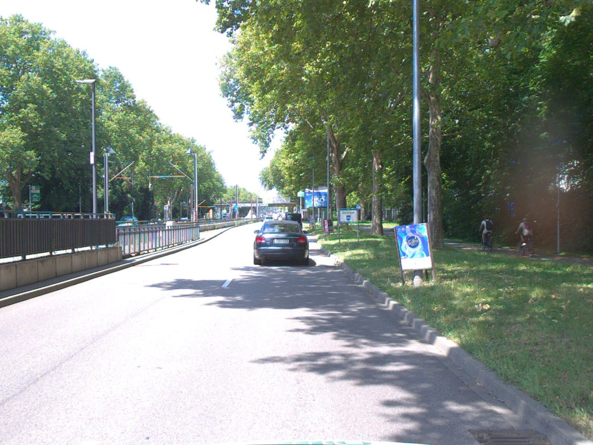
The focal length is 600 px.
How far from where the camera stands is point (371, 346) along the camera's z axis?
279 inches

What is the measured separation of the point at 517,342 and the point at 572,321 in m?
1.02

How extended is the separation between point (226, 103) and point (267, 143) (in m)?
5.92

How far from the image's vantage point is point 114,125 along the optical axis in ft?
245

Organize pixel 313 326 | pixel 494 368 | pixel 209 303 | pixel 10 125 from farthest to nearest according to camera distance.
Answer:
pixel 10 125 → pixel 209 303 → pixel 313 326 → pixel 494 368

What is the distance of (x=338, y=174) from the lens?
58.4m

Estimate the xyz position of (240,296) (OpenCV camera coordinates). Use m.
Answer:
(-1.05, 1.32, 11.24)

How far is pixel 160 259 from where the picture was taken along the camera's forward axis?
67.1ft

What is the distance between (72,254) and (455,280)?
8919 mm

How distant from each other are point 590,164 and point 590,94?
304 centimetres

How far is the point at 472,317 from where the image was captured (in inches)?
310

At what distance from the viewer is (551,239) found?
34.7m

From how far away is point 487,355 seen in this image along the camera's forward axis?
6071 mm

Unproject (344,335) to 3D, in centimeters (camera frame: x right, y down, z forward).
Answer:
(62, 139, 772)

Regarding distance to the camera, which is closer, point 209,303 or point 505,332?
point 505,332

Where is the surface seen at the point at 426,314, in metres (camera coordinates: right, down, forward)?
(1.87, 1.26, 8.65)

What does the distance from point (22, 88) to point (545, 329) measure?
63302 mm

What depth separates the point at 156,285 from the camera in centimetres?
1282

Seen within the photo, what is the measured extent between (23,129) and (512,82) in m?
52.7

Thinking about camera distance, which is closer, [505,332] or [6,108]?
[505,332]

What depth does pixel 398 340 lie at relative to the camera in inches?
292

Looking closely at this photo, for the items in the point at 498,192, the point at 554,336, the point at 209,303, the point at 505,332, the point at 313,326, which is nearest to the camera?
the point at 554,336

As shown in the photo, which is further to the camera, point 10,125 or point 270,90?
point 10,125
